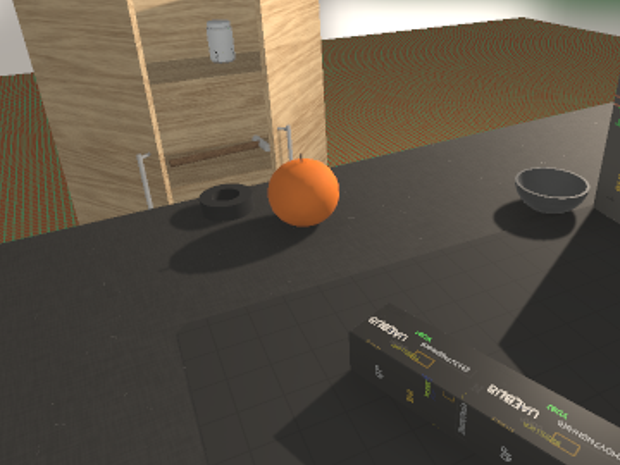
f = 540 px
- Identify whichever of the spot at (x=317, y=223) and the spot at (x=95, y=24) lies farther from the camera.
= spot at (x=95, y=24)
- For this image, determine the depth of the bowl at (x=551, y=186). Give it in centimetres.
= 63.0
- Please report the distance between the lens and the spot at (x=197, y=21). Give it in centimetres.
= 172.4
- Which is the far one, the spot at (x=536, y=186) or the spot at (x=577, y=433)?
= spot at (x=536, y=186)
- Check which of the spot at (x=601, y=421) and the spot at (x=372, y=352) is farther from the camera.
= spot at (x=372, y=352)
